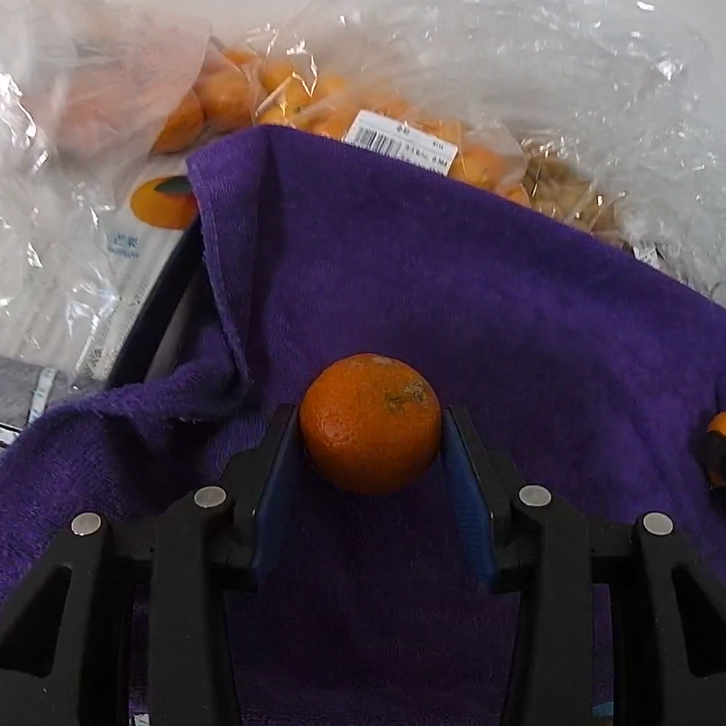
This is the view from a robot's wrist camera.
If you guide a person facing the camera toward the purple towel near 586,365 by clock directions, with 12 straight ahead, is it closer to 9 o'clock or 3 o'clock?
9 o'clock
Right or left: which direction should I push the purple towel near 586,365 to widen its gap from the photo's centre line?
right
